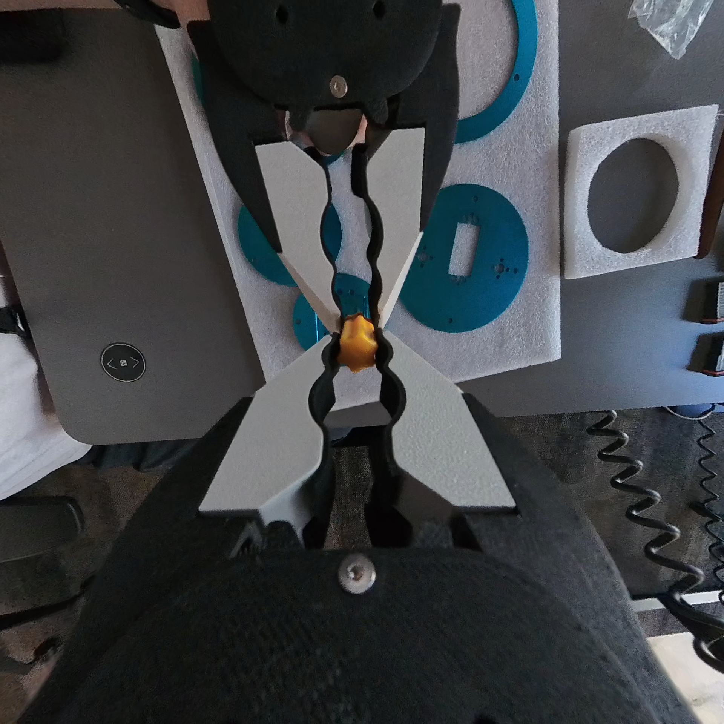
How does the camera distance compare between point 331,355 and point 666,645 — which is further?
point 666,645

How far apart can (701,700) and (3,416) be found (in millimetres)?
3358

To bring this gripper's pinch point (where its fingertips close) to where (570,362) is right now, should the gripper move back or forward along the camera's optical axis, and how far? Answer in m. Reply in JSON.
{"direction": "forward", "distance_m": 0.150}

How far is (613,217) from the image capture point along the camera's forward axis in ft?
0.880

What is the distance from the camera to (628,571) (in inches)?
55.75

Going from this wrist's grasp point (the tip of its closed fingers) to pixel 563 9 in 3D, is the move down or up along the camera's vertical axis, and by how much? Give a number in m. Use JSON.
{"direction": "up", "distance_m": 0.244}

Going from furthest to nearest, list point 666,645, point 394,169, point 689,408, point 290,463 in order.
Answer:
1. point 666,645
2. point 689,408
3. point 394,169
4. point 290,463

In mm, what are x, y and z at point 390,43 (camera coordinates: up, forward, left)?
(107, 102, -10)

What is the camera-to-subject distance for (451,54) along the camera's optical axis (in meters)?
0.109

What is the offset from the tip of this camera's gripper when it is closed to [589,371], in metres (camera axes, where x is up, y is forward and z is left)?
(-0.023, 0.155, -0.232)

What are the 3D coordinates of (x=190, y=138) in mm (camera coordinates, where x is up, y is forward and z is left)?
(160, 218, 123)

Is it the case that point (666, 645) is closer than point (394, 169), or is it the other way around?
point (394, 169)

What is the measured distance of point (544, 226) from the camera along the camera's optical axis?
261 mm

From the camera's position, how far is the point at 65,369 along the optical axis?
255mm

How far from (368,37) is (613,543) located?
1914 millimetres

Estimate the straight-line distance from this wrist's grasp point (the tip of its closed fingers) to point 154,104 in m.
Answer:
0.228

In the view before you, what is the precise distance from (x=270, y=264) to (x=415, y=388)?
0.194 m

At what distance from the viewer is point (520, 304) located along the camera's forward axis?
27.8 cm

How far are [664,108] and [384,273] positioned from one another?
30.1cm

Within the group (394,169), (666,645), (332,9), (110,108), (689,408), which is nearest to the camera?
(332,9)

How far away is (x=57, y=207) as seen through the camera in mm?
224

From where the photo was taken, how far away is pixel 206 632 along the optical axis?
0.044 m

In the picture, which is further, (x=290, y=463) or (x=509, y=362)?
(x=509, y=362)

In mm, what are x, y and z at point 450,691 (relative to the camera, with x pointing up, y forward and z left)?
(-42, 39, -11)

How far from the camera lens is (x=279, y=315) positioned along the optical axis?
25.9 centimetres

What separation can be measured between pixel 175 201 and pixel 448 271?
223 mm

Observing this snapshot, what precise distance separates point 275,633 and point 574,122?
0.355 m
